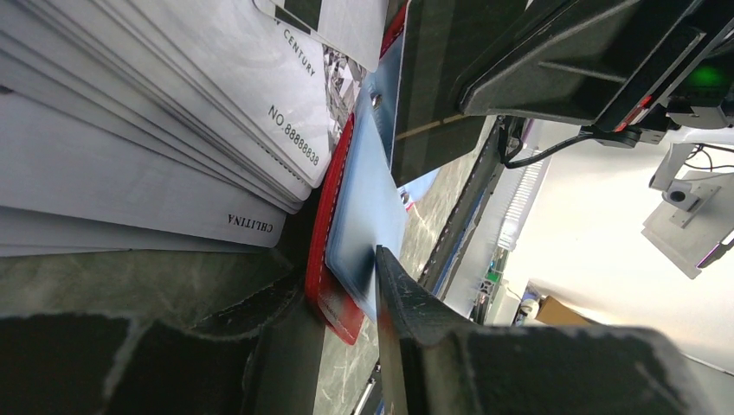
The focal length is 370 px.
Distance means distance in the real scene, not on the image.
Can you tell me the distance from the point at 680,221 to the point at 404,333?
93.4 centimetres

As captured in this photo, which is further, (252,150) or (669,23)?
(669,23)

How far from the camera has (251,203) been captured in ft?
0.32

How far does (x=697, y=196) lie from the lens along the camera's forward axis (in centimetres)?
72.3

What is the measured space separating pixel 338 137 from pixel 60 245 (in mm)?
71

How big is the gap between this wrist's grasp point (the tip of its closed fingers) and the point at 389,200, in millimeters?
30

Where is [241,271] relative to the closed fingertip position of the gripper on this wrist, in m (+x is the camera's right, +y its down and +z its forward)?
(-0.031, 0.001, -0.037)

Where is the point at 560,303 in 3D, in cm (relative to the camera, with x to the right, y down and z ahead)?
(119.2, 57.7, 227.5)

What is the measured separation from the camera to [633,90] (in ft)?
0.55

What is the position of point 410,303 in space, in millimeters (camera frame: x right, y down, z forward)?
(10, 22, 87)

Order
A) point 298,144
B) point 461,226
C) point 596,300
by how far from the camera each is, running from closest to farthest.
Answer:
point 298,144 → point 461,226 → point 596,300

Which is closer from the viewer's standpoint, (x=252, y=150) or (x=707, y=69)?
(x=252, y=150)

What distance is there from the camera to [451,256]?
0.38 metres

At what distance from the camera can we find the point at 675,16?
0.15 m

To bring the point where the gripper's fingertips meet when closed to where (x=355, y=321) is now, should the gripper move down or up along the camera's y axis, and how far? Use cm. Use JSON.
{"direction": "down", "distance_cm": 2.6}

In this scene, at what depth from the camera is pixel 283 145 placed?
9.1 centimetres

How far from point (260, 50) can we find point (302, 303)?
0.06m

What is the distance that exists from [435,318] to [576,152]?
1.27 m

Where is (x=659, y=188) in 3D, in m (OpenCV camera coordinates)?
(0.622, -0.046, 0.784)

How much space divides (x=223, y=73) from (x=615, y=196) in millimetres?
1468

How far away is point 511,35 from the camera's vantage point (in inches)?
5.72

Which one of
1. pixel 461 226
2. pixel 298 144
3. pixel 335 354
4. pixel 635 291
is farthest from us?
pixel 635 291

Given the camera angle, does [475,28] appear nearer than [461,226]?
Yes

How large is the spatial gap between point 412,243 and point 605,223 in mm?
1454

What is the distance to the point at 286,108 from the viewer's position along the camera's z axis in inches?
3.47

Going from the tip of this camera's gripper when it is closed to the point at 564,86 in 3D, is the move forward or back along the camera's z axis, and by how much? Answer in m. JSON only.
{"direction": "forward", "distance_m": 0.020}

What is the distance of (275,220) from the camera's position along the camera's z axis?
0.11 meters
